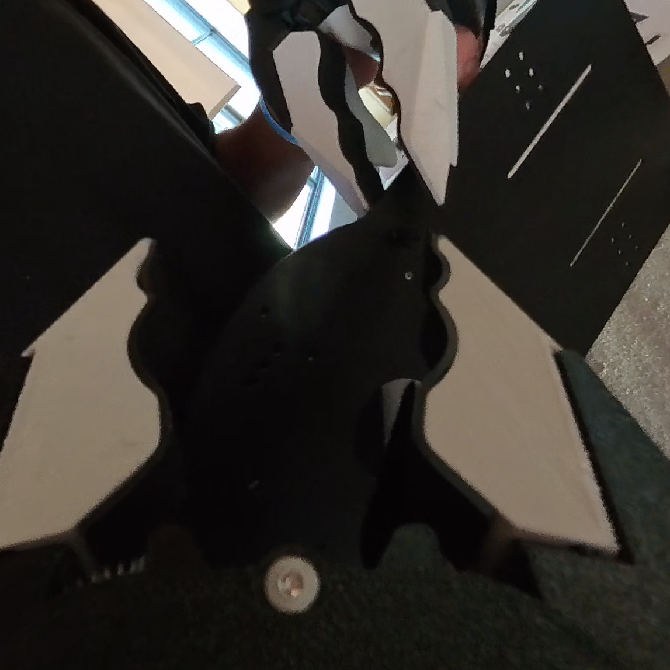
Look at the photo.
### What's the range from the camera to pixel (607, 68)? Don't use digits.
twenty centimetres

### What distance separates pixel (437, 4) from the camera? Don't use digits.
fifteen centimetres

### Could you work out the distance between pixel (549, 614) and pixel (437, 4)? Don't use digits.
seventeen centimetres

### What depth would a depth sensor at the camera report for pixel (122, 440)? Don't use digits.
seven centimetres

